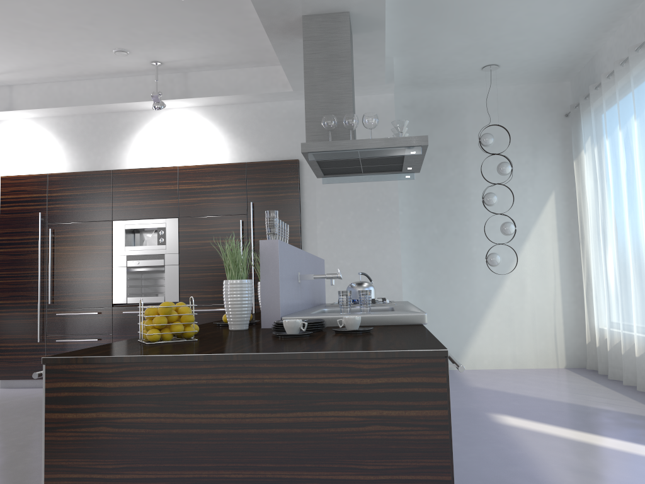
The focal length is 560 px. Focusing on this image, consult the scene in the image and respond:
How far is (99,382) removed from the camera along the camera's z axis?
69.4 inches

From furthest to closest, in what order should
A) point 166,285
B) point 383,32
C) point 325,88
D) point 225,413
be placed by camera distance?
point 166,285 → point 383,32 → point 325,88 → point 225,413

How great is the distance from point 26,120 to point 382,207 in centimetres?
441

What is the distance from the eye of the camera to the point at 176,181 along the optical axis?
253 inches

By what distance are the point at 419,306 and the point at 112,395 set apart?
5.50 m

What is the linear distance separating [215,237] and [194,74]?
185 cm

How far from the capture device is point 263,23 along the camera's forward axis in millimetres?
4528

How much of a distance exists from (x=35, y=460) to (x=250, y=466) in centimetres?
260

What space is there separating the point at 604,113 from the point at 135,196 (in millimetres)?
5146

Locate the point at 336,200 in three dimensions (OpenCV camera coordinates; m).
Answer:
(0.16, -0.47, 6.27)

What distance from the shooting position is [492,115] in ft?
23.0

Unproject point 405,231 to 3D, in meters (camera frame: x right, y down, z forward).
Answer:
(1.04, -0.13, 7.01)

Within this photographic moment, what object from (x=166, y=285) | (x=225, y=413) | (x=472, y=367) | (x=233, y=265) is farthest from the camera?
(x=472, y=367)

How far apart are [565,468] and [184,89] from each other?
520 centimetres

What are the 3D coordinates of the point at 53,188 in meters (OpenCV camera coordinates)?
(-3.17, -0.64, 6.59)

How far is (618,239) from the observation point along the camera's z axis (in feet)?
18.0

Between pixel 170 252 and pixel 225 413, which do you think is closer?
pixel 225 413

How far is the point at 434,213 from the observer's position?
22.9 feet

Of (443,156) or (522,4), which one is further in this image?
(443,156)

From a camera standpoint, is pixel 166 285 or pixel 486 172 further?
pixel 486 172

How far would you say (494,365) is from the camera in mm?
6770

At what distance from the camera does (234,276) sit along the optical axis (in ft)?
9.00

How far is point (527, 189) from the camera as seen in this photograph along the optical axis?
6.89m
